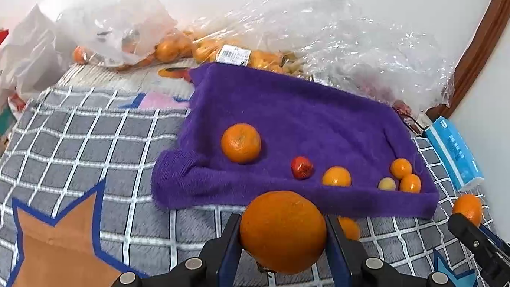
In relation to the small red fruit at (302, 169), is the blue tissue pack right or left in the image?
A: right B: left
A: right
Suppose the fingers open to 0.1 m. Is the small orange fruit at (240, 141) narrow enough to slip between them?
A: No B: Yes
B: Yes
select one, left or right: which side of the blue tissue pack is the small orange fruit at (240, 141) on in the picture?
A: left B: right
A: left
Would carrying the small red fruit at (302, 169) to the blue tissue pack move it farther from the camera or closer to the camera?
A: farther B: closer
A: farther
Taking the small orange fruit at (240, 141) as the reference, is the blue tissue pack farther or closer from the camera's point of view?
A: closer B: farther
B: farther
